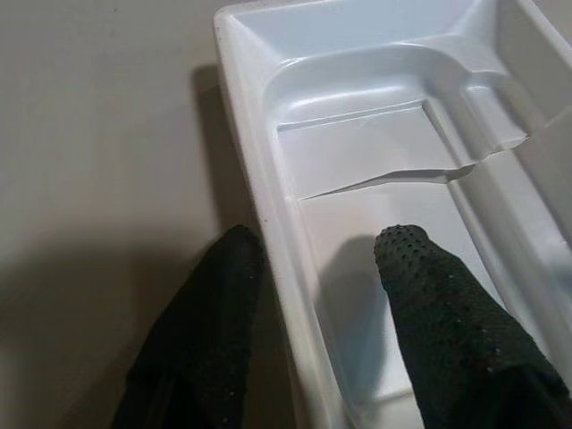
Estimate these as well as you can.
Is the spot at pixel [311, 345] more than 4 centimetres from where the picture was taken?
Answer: yep
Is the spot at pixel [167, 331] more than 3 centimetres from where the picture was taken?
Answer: yep
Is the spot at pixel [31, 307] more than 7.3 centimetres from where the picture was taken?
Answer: yep
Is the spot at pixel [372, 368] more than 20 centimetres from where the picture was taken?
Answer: nope
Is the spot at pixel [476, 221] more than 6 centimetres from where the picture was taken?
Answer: yep
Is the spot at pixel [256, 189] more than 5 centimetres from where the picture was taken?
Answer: yep
